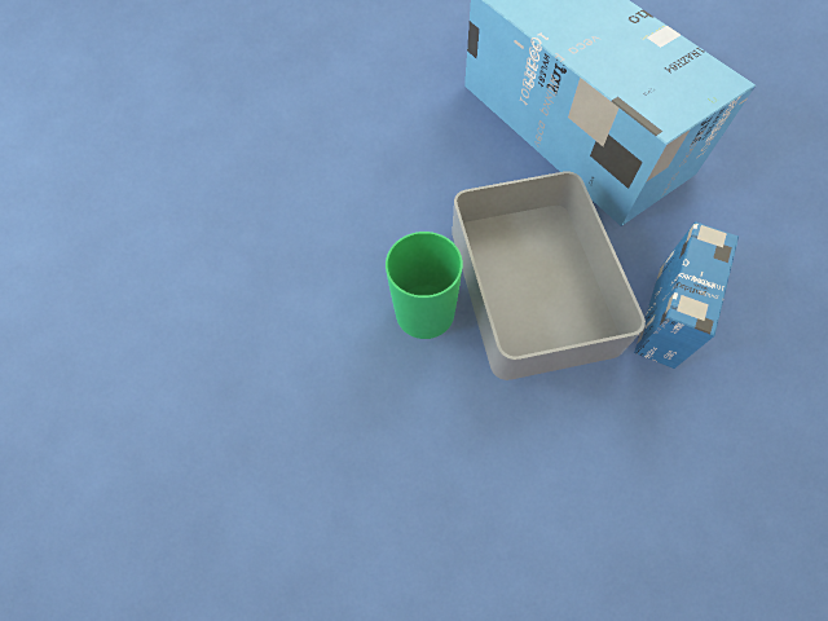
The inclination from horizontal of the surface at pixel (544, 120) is 90 degrees.
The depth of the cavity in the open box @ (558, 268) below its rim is 3.8 centimeters.
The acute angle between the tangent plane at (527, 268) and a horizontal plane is 0 degrees.
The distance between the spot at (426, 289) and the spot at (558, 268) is 10.2 centimeters.
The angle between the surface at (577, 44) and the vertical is 90 degrees.
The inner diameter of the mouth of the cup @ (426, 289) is 4.6 centimeters.
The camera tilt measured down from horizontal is 64 degrees.
